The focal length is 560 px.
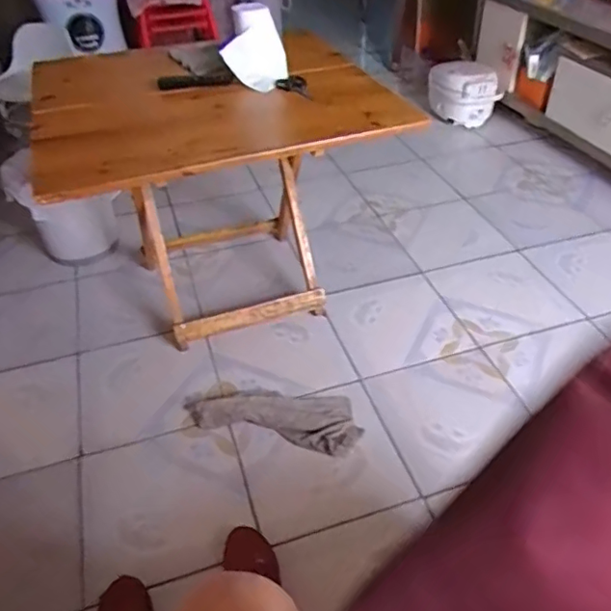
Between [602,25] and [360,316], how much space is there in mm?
1145

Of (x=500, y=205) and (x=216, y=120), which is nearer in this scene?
(x=216, y=120)

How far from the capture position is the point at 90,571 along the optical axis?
97.0 cm

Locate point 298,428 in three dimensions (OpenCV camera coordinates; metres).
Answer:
(-0.014, 0.242, 1.105)

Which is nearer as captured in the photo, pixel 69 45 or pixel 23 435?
pixel 23 435

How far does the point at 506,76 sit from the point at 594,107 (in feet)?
1.18

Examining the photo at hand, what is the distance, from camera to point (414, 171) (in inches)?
69.47

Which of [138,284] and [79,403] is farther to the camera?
[138,284]

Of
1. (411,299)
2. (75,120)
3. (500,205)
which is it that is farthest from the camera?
(500,205)

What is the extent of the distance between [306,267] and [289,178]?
0.676 feet

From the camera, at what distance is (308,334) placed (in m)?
1.29

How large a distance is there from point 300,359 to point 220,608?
812 millimetres

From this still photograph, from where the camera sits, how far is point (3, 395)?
3.950 ft

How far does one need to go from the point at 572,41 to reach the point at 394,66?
0.92m

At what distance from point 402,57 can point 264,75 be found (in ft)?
5.16

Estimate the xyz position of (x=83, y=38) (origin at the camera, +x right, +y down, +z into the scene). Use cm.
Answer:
(-92.0, -110.8, 232.6)

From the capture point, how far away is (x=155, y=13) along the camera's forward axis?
229.8 cm

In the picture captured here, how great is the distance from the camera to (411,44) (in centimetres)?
245.5

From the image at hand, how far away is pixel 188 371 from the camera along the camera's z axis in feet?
4.08

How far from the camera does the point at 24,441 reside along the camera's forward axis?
1.13 m

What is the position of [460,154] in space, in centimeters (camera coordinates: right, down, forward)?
(51.6, -50.3, 187.4)

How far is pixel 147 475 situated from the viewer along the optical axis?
107.3 centimetres

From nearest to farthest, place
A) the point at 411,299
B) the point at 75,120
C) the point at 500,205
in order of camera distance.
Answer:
the point at 75,120, the point at 411,299, the point at 500,205
